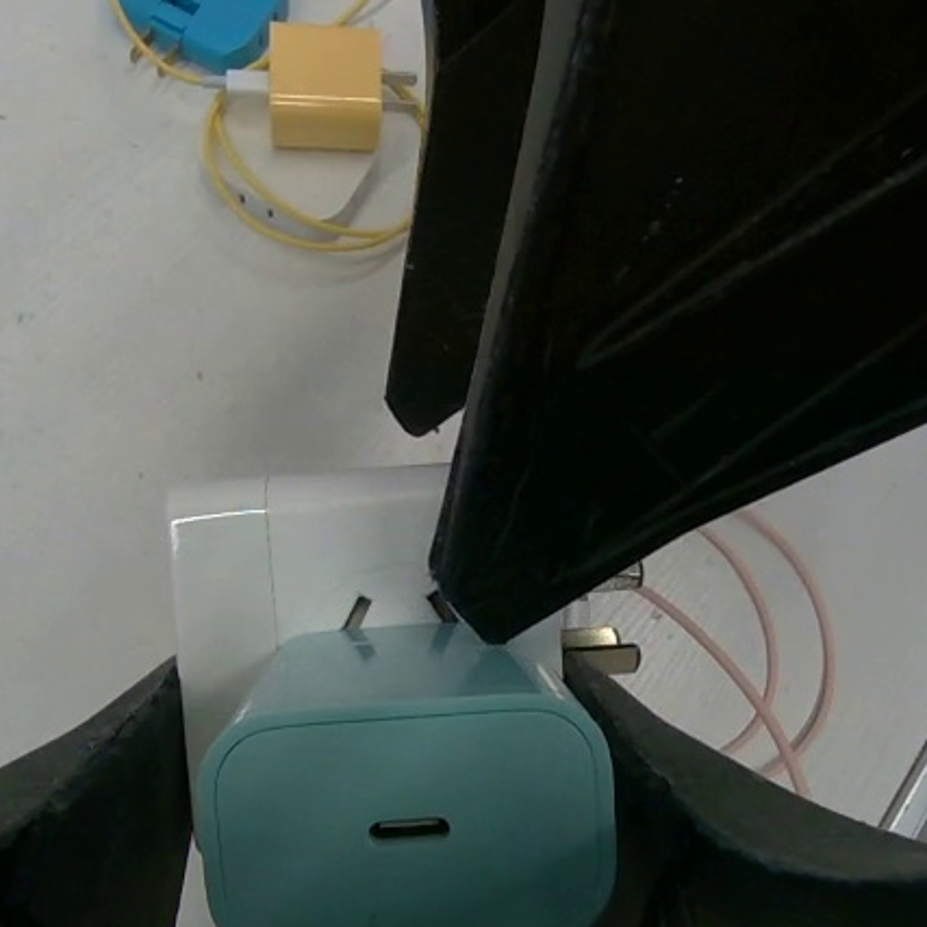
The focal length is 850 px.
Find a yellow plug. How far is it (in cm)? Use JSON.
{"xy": [324, 68], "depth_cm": 31.2}
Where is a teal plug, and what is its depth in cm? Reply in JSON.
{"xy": [402, 795], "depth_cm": 8.7}
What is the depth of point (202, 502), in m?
0.131
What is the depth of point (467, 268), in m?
0.176
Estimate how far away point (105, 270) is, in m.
0.327
